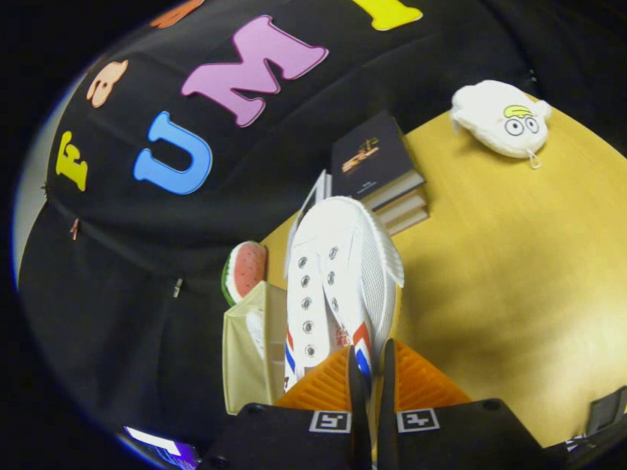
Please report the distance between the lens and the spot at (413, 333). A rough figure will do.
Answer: Approximately 321 mm.
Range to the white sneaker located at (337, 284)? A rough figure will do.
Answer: Around 149 mm.
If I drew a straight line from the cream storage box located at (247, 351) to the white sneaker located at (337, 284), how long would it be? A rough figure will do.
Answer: Around 453 mm, point to point.
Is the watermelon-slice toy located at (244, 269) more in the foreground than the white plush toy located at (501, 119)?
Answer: no
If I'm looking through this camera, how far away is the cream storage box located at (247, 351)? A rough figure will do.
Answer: Depth: 480 mm.
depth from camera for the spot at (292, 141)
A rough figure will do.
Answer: About 725 mm from the camera.
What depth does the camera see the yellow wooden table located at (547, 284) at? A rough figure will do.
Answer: Close to 191 mm.
